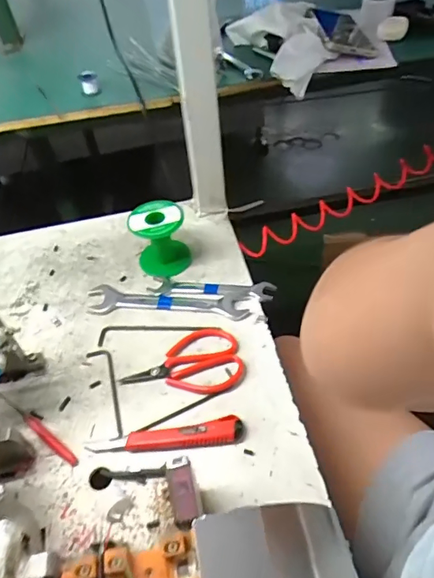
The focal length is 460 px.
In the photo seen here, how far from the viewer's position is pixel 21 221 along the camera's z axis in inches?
86.39

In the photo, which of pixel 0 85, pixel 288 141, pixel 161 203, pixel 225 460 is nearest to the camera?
pixel 225 460

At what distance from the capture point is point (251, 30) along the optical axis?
689 millimetres

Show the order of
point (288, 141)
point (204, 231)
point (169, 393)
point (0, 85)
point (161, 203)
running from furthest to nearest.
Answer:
1. point (288, 141)
2. point (0, 85)
3. point (204, 231)
4. point (161, 203)
5. point (169, 393)

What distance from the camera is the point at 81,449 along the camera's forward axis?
0.450 m

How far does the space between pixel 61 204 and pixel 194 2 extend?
70.45 inches

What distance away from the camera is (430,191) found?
163.3 cm

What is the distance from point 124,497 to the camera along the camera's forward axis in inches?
16.30

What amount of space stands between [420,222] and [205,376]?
1600mm

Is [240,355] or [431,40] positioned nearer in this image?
[240,355]

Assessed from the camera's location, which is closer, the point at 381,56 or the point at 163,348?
the point at 163,348

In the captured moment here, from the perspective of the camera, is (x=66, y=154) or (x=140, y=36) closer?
(x=140, y=36)

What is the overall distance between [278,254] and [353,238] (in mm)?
374

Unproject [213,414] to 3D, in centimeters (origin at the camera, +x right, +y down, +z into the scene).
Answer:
(-0.4, 12.5, 46.0)

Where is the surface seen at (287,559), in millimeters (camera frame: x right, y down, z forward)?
(39, 151, 258)

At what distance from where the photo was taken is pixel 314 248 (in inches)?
57.47

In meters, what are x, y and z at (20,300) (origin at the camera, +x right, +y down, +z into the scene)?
(-0.251, 0.015, 0.590)

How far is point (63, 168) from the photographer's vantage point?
1.896 metres

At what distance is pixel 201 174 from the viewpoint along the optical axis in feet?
2.024

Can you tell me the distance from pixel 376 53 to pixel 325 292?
55.8cm

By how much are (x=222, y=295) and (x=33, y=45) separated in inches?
21.89

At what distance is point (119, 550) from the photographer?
26.7cm

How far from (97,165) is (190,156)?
134.8cm
